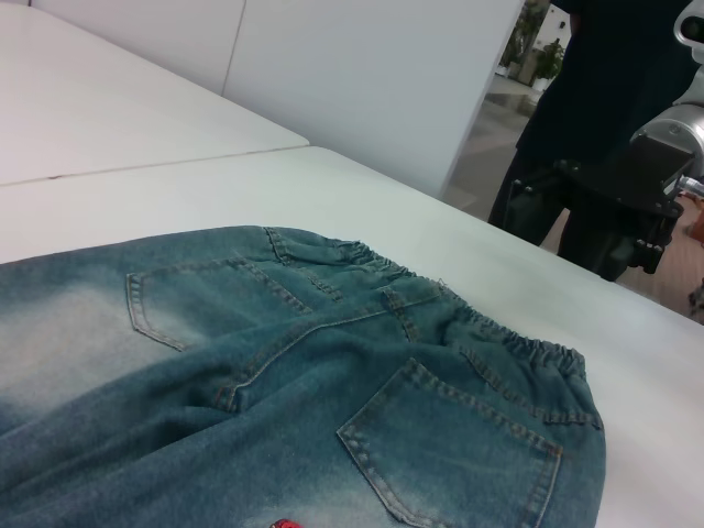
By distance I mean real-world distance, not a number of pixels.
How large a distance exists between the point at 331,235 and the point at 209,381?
33.3 centimetres

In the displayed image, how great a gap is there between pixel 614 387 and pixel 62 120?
0.604m

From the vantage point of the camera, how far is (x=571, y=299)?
73.0 centimetres

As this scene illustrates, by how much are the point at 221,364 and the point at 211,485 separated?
0.234ft

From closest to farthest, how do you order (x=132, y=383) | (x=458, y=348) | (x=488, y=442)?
(x=132, y=383) → (x=488, y=442) → (x=458, y=348)

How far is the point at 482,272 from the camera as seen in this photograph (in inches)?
28.39

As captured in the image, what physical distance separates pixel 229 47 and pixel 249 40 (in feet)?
0.123

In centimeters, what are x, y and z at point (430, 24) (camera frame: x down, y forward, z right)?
(-33.5, 92.8, 11.8)

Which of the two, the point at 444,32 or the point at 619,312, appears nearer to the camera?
the point at 619,312

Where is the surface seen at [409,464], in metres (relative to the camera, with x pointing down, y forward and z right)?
(0.112, 0.383, 0.037)

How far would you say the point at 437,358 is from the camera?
488 millimetres

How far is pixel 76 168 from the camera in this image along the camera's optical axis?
0.614 metres

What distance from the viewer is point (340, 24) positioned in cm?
97.8

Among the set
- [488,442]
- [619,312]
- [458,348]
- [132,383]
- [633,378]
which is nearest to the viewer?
[132,383]

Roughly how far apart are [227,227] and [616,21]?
1126 mm

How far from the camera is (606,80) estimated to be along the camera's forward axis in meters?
1.411

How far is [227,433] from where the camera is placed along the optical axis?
0.336 m

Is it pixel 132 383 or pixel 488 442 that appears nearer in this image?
pixel 132 383

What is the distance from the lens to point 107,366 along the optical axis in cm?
37.5

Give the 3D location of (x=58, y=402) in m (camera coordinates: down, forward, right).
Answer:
(0.067, 0.338, -0.143)

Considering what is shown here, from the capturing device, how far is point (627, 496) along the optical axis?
0.427 meters

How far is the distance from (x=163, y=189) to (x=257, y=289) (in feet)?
0.616

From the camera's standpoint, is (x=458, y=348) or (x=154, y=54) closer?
(x=458, y=348)
